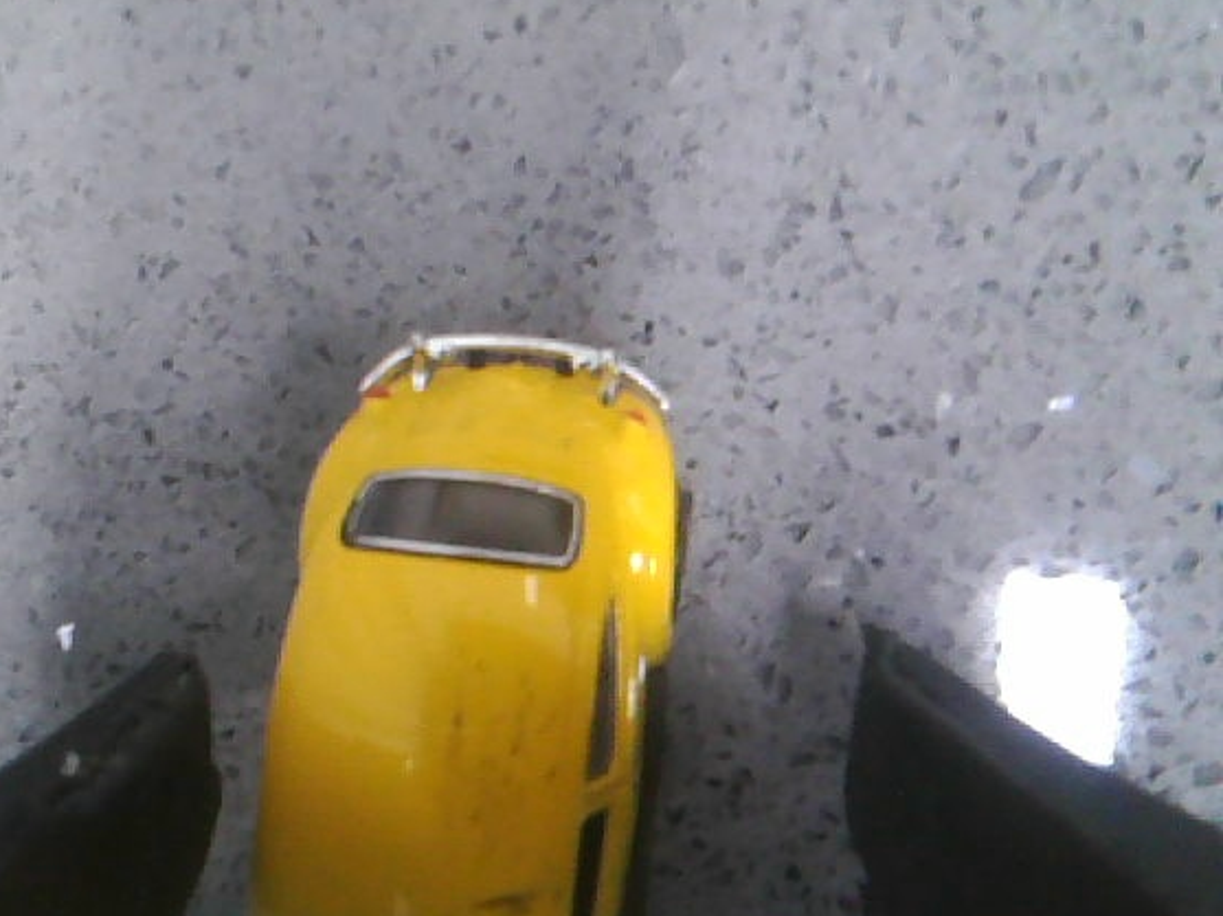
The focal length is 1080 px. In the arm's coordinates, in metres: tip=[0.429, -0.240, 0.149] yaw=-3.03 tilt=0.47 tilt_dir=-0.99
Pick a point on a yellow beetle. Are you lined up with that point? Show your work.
Yellow beetle: at (479, 629)
Spot straight below the gripper: (518, 777)
Error right in the picture ≈ -0.002 m
Error up in the picture ≈ 0.016 m
Picture right, in the arm's axes = (cos(yaw), sin(yaw)) = (cos(-3.03), sin(-3.03)) = (-0.994, -0.111)
Picture up, in the arm's axes = (-sin(yaw), cos(yaw)) = (0.111, -0.994)
Move = error right × picture right + error up × picture up = -0.002 × (-0.994, -0.111) + 0.016 × (0.111, -0.994) = (0.004, -0.016) m
Target = tip + move = (0.429, -0.240) + (0.004, -0.016) = (0.433, -0.256) m
Length of the move = √(0.004² + (-0.016)²) = 0.016 m
Lined up (within 0.02 m)? 0.016 < 0.02, so yes
